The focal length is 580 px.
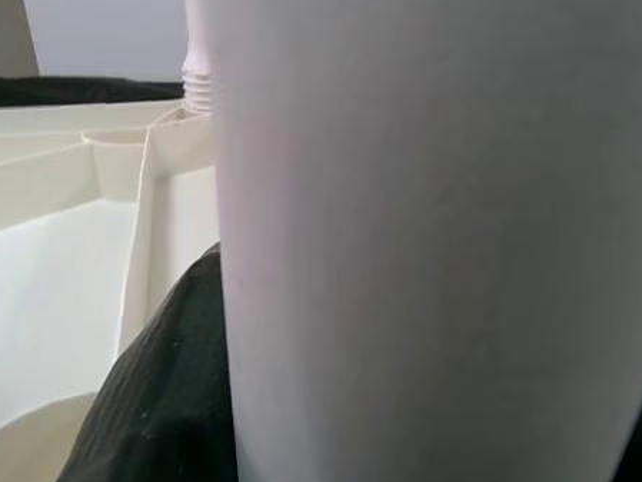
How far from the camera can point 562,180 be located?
0.160 ft

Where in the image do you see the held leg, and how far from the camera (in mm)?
[449, 203], 49 mm

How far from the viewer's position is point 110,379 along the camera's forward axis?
0.214 ft

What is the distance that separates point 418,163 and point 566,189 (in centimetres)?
1.3

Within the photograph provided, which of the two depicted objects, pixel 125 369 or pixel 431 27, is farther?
pixel 125 369

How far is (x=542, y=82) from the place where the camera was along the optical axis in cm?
4.5

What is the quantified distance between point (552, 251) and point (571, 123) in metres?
0.012

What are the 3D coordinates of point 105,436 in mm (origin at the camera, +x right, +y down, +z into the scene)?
(-22, 19, 59)

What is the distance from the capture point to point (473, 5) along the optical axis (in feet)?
0.138

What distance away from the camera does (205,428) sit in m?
0.059

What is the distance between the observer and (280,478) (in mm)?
60

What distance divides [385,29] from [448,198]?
0.050 ft

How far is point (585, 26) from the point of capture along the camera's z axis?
0.141ft

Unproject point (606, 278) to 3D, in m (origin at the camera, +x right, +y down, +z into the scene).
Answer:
(0.027, 0.003, 0.055)

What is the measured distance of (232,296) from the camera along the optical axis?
59mm
